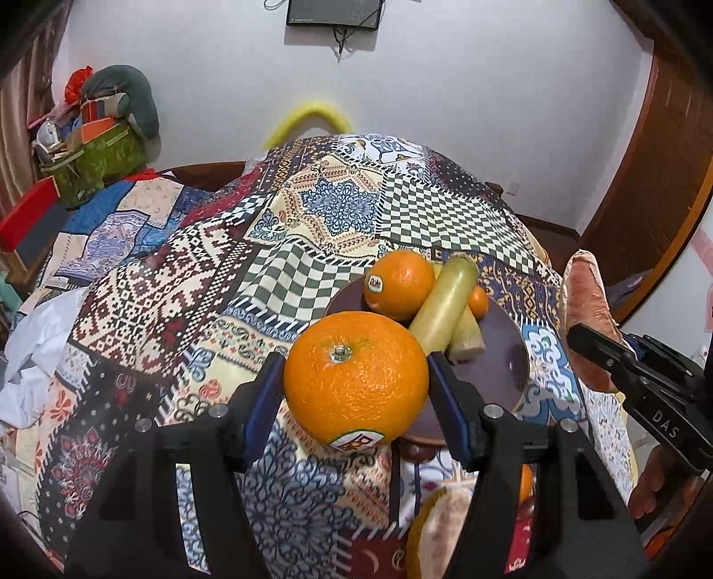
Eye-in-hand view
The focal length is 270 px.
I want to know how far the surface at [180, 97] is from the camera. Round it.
91 cm

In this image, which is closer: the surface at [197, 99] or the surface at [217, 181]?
The surface at [217, 181]

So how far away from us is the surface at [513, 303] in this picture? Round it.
29 cm

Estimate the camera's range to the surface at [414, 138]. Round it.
126 cm

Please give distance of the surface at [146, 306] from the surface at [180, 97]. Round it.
137 cm

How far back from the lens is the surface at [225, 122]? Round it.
108 cm

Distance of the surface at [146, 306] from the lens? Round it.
22 cm

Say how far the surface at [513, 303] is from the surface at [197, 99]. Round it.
152 cm

